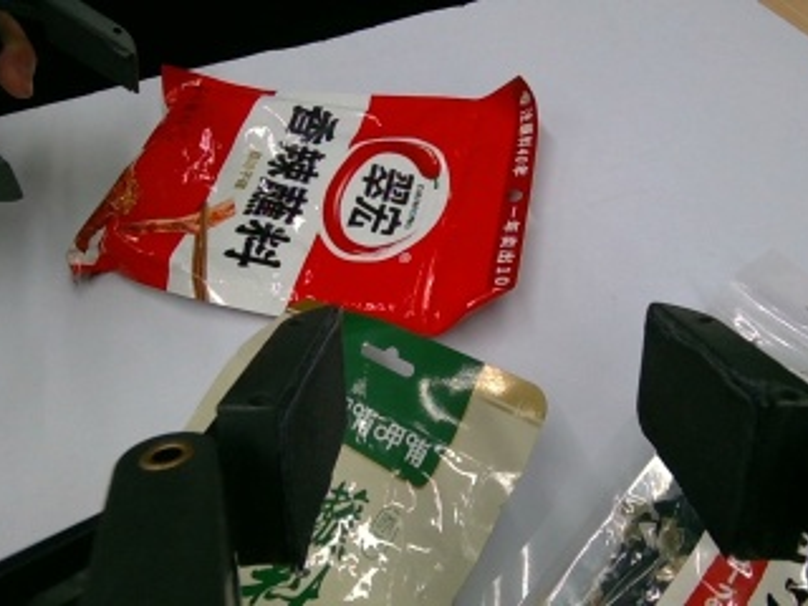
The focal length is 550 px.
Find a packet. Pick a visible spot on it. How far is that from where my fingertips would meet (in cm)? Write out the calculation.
Where the fingertips would meet: pixel (489, 335), depth: about 11.2 cm
Packet: pixel (342, 200), depth: about 28.1 cm
Forward = object depth - fingertip depth = 28.1 - 11.2 = 16.9 cm
Right of the fingertips: about -6.2 cm
Down from the fingertips: about -5.9 cm
Distance = sqrt(forward^2 + right^2 + down^2) = sqrt(16.9^2 + (-6.2)^2 + (-5.9)^2) = 18.9 cm
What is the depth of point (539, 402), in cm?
17.6
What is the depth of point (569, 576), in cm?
17.2
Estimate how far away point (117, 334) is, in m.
0.246
